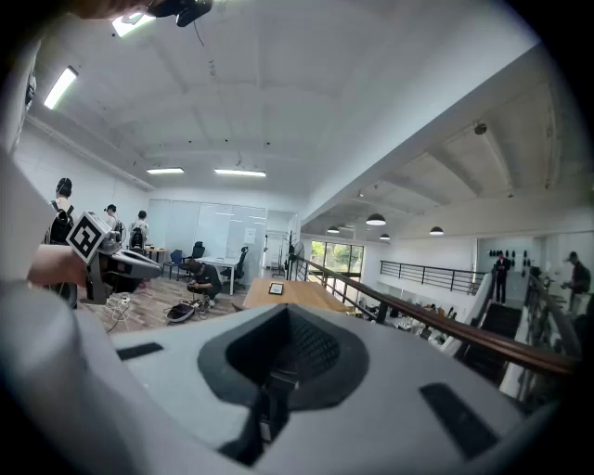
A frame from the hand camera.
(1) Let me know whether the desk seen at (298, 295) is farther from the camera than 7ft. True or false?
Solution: false
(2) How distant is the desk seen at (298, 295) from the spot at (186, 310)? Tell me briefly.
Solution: About 6.1ft, straight-line.
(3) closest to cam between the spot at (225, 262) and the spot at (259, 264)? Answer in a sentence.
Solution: It's the spot at (225, 262).
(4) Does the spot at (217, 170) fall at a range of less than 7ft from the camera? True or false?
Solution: false
